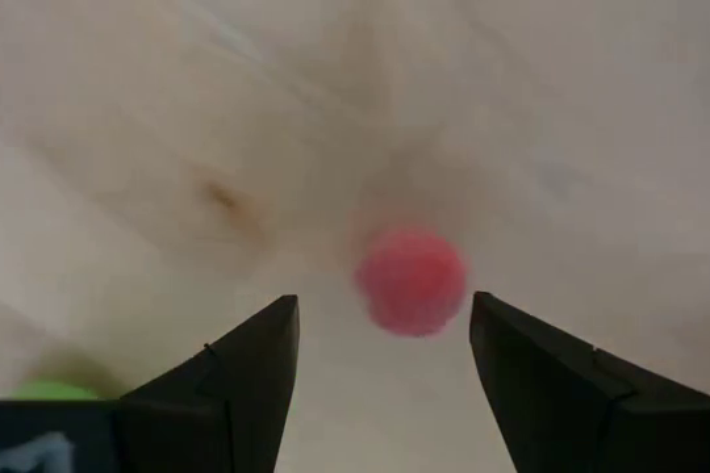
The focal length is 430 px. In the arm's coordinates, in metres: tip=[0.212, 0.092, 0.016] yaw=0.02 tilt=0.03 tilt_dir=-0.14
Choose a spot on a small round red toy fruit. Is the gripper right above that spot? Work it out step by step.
Small round red toy fruit: at (413, 279)
Going straight down, the gripper lands at: (371, 262)
Gap right in the picture: about 0.014 m
Gap up in the picture: about -0.006 m
Picture right, in the arm's axes = (cos(yaw), sin(yaw)) = (cos(0.02), sin(0.02)) = (1.000, 0.020)
Picture up, in the arm's axes = (-sin(yaw), cos(yaw)) = (-0.020, 1.000)
Move = gap right * picture right + gap up * picture up = 0.014 * (1.000, 0.020) + (-0.006) * (-0.020, 1.000) = (0.014, -0.006) m
Target = tip + move = (0.212, 0.092) + (0.014, -0.006) = (0.226, 0.086) m
Length of the move = sqrt(0.014^2 + (-0.006)^2) = 0.015 m
Lined up (within 0.02 m)? 0.015 < 0.02, so yes
